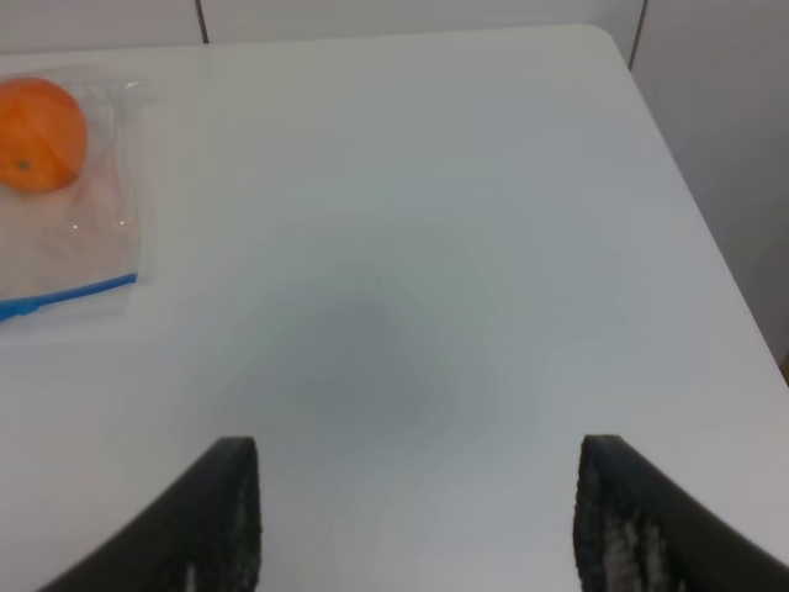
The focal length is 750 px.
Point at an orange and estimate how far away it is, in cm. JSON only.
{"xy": [40, 133], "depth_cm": 49.7}
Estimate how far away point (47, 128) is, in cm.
50.0
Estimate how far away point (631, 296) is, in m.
0.463
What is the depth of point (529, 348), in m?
0.437
